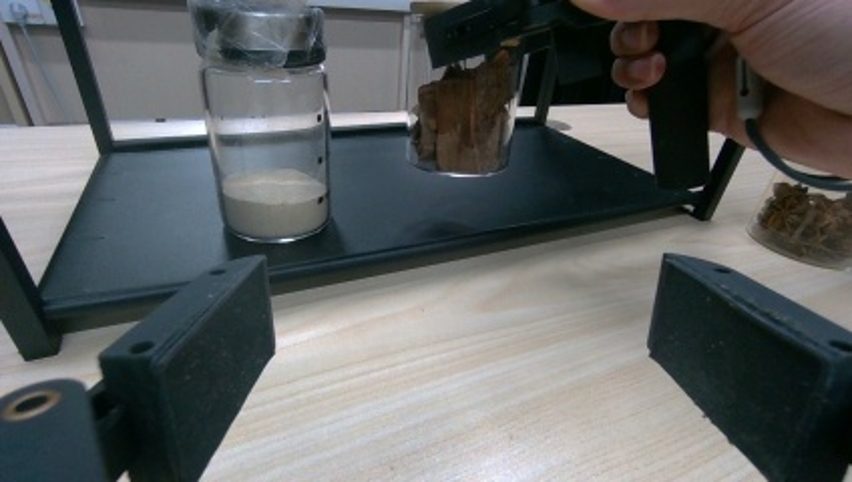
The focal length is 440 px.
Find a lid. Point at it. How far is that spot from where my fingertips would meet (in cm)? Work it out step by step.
Where the fingertips would meet: at (462, 270), depth ≈ 11.4 cm
Lid: at (256, 33), depth ≈ 17.3 cm
Ahead = object depth - fingertip depth = 17.3 - 11.4 = 5.9 cm
Right of the fingertips ≈ -7.7 cm
Down from the fingertips ≈ -9.1 cm
Total distance = √(ahead² + right² + down²) = √(5.9² + (-7.7)² + (-9.1)²) = 13.3 cm
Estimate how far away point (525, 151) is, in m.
0.384
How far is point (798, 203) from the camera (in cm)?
26.6
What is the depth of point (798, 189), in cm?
26.5
